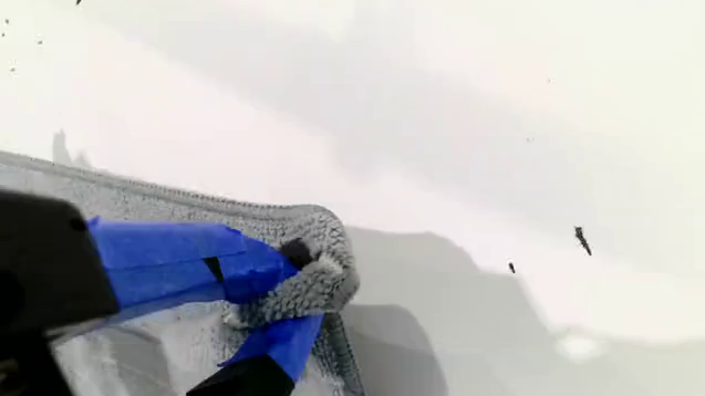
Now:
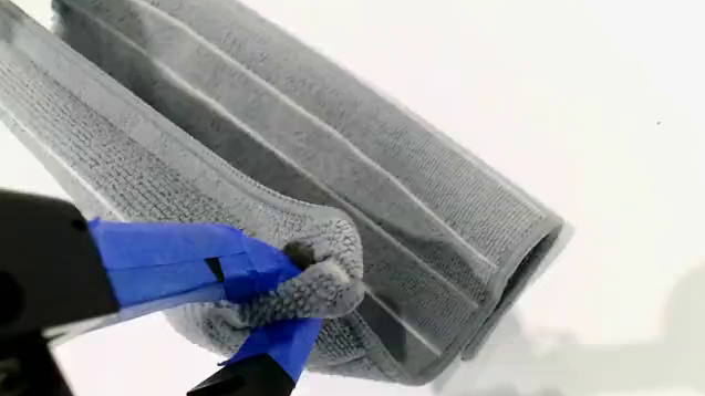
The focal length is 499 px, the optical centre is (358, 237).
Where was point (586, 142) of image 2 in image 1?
out of view
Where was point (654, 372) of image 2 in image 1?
out of view
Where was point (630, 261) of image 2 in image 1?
out of view
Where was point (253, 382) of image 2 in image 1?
on the gripper
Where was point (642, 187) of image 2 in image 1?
out of view
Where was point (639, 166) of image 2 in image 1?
out of view
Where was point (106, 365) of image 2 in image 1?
out of view
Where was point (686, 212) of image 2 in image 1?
out of view
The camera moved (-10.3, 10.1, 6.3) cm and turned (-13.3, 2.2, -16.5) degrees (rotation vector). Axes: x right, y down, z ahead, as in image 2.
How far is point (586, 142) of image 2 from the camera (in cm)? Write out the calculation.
Same point in image 1: out of view, so can't triangulate
Depth by eye ≈ 17.1 cm
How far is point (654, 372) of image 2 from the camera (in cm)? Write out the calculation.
Same point in image 1: out of view, so can't triangulate
Depth by eye ≈ 17.5 cm
